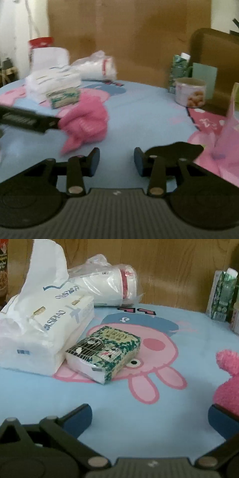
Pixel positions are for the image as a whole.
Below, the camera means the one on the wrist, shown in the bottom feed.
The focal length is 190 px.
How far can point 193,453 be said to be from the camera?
0.404 ft

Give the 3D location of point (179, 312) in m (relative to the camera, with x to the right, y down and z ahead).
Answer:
(0.130, -0.102, 0.384)

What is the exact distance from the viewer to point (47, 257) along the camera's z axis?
0.579 feet

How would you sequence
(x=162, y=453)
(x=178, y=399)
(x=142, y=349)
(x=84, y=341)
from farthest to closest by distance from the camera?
1. (x=142, y=349)
2. (x=84, y=341)
3. (x=178, y=399)
4. (x=162, y=453)

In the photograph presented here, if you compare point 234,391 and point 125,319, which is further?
point 125,319

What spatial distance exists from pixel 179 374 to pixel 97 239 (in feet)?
1.24

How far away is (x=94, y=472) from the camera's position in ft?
0.18

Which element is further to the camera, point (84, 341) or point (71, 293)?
point (71, 293)

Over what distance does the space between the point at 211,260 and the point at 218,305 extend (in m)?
0.13

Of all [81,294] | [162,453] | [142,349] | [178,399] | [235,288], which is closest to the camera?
[162,453]

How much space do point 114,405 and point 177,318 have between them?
24.9 cm

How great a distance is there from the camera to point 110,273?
332 millimetres

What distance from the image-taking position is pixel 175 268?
405 millimetres

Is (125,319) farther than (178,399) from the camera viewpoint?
Yes

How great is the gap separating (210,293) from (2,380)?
458mm

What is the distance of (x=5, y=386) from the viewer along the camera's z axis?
0.17m

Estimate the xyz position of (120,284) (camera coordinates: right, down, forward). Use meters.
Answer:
(-0.002, -0.140, 0.333)

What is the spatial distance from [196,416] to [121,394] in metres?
0.07

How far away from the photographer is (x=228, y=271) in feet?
1.13

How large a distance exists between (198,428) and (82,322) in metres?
0.19

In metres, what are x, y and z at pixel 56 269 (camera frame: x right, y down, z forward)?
(-0.090, -0.118, 0.221)

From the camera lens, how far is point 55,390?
0.17 metres

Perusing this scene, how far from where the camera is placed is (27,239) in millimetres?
377
